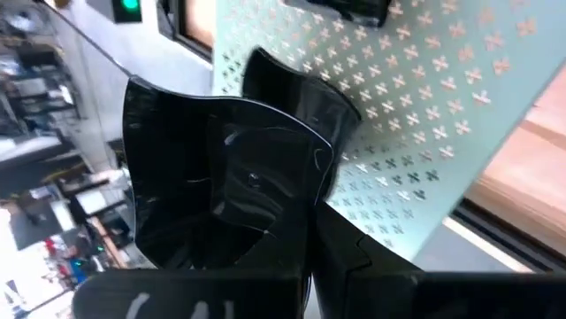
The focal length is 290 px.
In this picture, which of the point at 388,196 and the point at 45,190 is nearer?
the point at 388,196

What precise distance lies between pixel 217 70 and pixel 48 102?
4.781 metres

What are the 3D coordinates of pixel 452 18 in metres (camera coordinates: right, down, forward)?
(0.082, -0.070, 0.139)

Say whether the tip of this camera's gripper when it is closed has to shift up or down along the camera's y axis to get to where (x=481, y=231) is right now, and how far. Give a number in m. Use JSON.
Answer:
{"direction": "down", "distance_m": 0.054}

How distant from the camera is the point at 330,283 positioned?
0.244 ft

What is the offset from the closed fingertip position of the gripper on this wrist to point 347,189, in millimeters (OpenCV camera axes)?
(38, 2, 115)

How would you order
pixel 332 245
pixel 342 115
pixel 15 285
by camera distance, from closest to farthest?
pixel 332 245 < pixel 342 115 < pixel 15 285

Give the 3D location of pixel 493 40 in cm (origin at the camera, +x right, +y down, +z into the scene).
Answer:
(9.6, -5.6, 13.1)

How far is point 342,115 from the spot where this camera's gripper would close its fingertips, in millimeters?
98

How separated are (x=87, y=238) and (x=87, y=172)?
841mm

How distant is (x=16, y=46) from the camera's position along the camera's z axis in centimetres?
370.9

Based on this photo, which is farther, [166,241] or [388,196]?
[388,196]

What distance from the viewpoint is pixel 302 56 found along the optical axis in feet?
0.688

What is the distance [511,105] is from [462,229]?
0.224 m

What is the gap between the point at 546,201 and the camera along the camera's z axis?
263 millimetres

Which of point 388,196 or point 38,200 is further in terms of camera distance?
point 38,200

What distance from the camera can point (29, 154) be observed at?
3.401 meters

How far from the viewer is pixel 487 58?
0.441ft

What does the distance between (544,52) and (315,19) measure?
125 mm

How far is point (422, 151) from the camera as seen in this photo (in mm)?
174

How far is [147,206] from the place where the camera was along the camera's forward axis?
0.144m

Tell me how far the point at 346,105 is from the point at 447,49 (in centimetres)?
6.5

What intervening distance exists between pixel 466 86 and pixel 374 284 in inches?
5.35

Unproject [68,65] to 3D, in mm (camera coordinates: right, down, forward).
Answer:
(-3119, -1388, 4074)

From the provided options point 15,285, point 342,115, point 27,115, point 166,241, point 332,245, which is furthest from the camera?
point 27,115

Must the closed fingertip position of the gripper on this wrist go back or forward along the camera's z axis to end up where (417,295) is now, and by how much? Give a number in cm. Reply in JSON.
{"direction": "back", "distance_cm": 7.2}

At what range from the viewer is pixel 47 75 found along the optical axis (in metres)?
3.845
